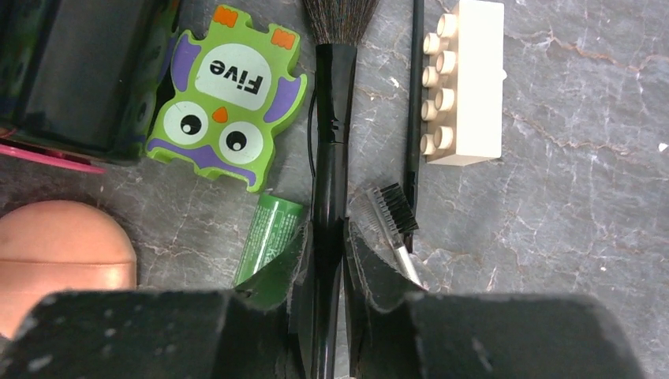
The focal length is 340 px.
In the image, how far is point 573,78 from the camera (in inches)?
6.92

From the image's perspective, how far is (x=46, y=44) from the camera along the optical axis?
88 millimetres

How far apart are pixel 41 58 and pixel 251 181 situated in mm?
72

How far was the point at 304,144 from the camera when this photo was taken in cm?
15.8

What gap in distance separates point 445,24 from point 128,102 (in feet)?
0.405

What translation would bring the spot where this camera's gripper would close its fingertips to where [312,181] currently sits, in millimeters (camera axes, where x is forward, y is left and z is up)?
(8, 8, 21)

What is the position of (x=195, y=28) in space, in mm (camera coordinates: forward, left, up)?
(154, 63, 74)

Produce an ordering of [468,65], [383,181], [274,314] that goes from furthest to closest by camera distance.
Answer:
[383,181], [468,65], [274,314]

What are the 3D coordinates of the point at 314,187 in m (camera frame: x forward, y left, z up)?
(0.151, 0.008, 0.001)

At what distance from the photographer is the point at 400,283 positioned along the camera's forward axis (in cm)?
8.2

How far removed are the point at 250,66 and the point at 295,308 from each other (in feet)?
0.340

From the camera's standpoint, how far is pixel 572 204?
17.2 centimetres

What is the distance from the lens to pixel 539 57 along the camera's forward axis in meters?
0.174

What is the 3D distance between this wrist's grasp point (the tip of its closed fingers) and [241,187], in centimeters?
4.4

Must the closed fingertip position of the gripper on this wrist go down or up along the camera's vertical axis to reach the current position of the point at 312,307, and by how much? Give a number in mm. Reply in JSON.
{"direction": "down", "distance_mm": 27}

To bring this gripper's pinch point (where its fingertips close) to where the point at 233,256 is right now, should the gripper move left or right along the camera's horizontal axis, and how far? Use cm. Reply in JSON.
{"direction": "left", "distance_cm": 4.3}

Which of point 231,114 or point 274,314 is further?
point 231,114

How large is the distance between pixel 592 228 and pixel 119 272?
0.223 m

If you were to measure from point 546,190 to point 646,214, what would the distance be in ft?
0.191

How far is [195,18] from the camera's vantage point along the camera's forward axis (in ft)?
0.508

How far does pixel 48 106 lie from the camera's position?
0.091m

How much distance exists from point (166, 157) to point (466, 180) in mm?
136

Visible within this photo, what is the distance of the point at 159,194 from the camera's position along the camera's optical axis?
150 mm

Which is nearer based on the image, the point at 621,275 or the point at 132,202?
the point at 132,202

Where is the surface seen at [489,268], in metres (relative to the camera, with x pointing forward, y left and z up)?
(0.166, -0.077, -0.038)

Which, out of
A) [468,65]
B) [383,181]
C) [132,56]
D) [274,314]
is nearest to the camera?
[274,314]

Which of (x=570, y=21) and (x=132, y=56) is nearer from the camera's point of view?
(x=132, y=56)
